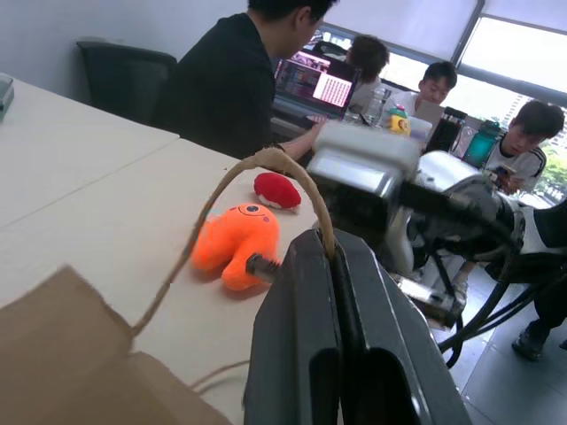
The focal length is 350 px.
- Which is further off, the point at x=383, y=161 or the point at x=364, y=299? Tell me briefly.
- The point at x=383, y=161, I'd say.
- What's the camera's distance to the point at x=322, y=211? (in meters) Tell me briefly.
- The point at x=322, y=211 sits about 0.084 meters away.
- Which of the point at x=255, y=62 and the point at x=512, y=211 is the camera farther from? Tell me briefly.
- The point at x=255, y=62.
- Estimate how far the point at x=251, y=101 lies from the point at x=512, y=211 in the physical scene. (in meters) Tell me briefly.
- roughly 0.724 meters
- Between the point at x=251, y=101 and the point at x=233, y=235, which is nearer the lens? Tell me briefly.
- Going with the point at x=233, y=235.
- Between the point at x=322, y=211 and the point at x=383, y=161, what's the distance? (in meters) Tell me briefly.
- About 0.094 meters.
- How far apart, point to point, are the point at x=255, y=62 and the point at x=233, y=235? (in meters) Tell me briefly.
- About 0.644 meters.
